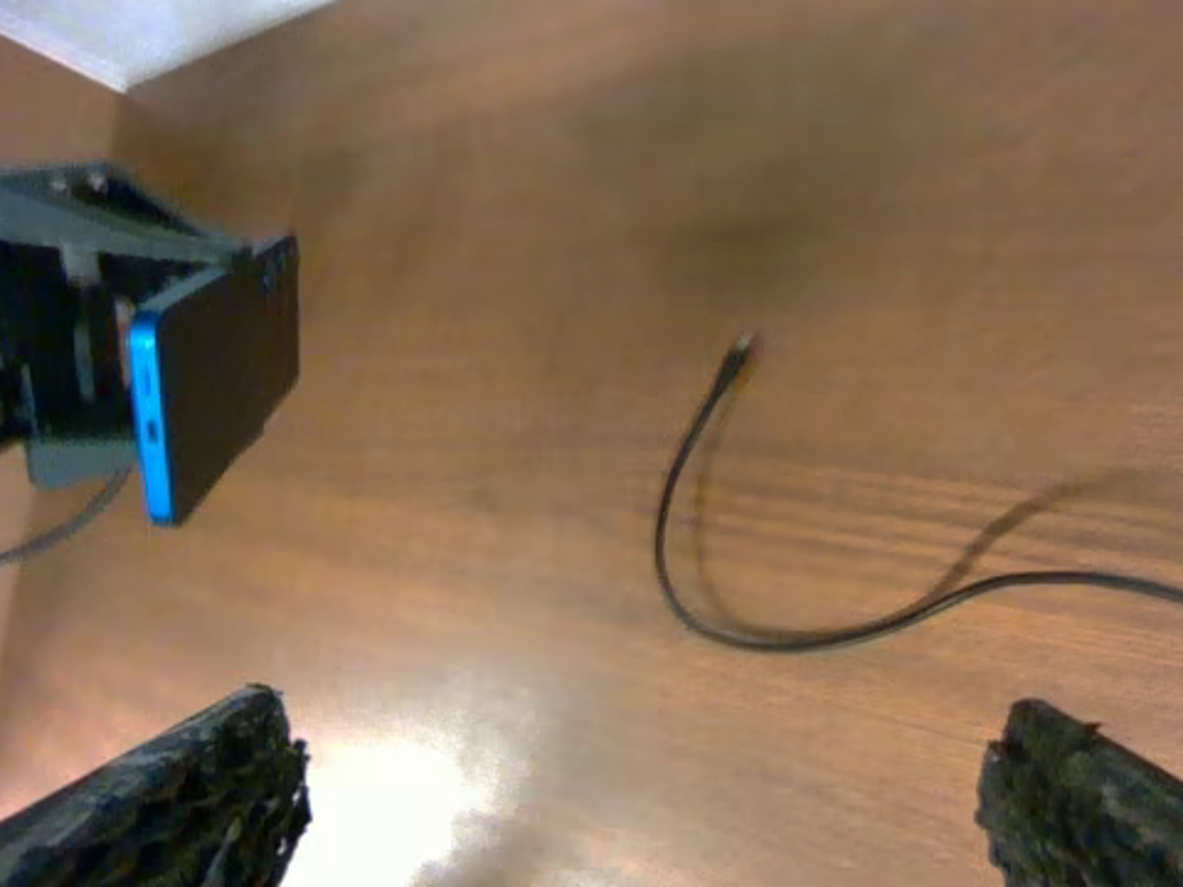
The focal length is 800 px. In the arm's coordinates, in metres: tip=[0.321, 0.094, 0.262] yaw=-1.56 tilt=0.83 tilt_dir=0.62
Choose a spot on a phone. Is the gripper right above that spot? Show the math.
Phone: pixel (210, 336)
Going straight down, the gripper lands at: (1013, 655)
Offset right in the image: about -0.221 m
Offset up in the image: about 0.110 m
Image right, in the arm's axes = (cos(yaw), sin(yaw)) = (cos(-1.56), sin(-1.56)) = (0.011, -1.000)
Image up, in the arm's axes = (-sin(yaw), cos(yaw)) = (1.000, 0.011)
Move = offset right * image right + offset up * image up = -0.221 * (0.011, -1.000) + 0.110 * (1.000, 0.011) = (0.108, 0.222) m
Target = tip + move = (0.321, 0.094) + (0.108, 0.222) = (0.429, 0.316) m
Distance to move = sqrt(0.108^2 + 0.222^2) = 0.247 m
Lined up (within 0.02 m)? 0.247 >= 0.02, so no
